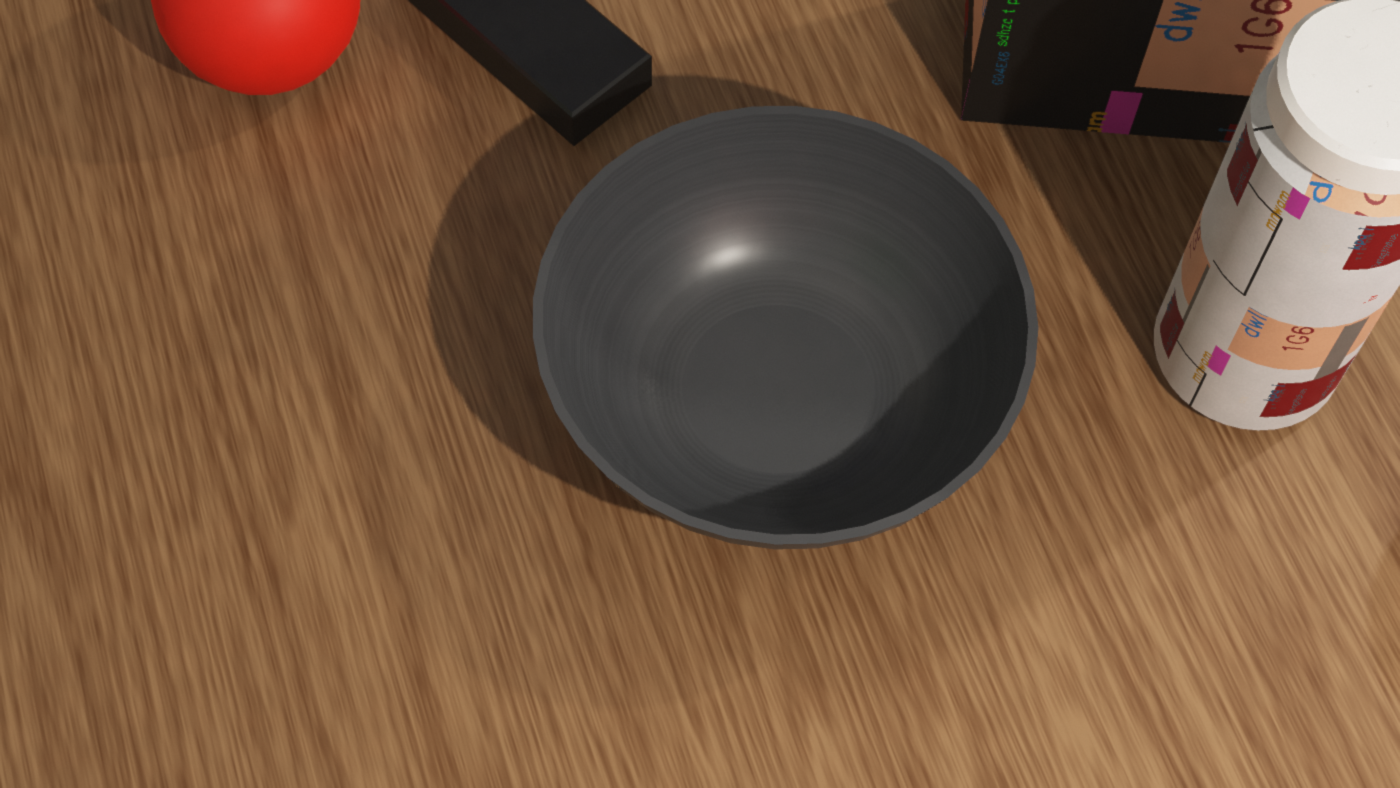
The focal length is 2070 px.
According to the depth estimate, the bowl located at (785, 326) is 26 inches from the camera.
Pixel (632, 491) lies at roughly 23 inches from the camera.
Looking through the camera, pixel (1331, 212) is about 21 inches away.
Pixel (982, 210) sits 25 inches from the camera.
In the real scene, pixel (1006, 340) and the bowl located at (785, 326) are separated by 3 inches, point to point.
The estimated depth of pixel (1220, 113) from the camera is 27 inches.
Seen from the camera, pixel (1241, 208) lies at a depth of 22 inches.
